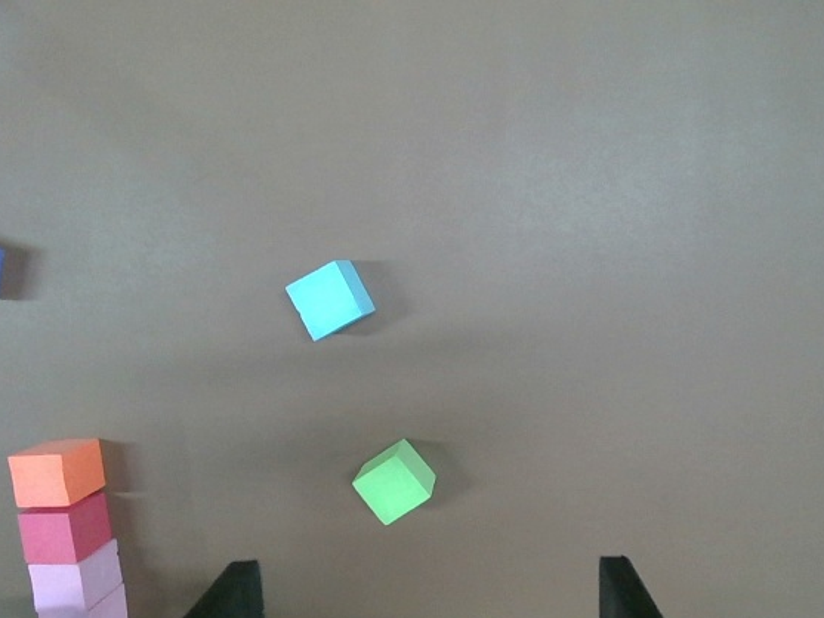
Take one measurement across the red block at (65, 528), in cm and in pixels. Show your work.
Real size ≈ 6.2 cm
Edge pixels: (60, 509), (74, 562)
Size in pixels = √((74 − 60)² + (562 − 509)²) = 55 px
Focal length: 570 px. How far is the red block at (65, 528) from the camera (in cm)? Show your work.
Depth = focal length × real size ÷ size in pixels = 570 × 6.2 ÷ 55 = 64.3 cm
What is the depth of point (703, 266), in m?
0.60
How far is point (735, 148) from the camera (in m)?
0.58
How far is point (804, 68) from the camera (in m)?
0.56
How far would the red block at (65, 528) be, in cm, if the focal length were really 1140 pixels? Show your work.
Depth = focal length × real size ÷ size in pixels = 1140 × 6.2 ÷ 55 = 128.5 cm
